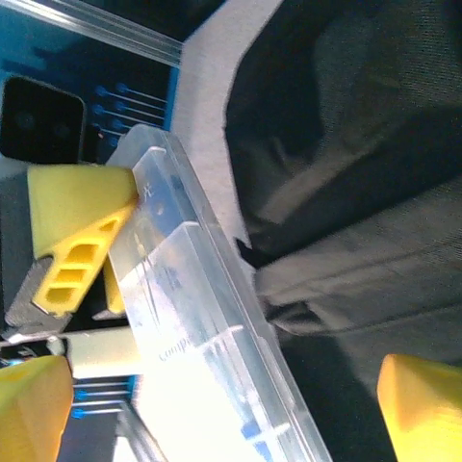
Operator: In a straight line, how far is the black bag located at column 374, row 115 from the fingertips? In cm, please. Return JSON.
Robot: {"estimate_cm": 15.9}
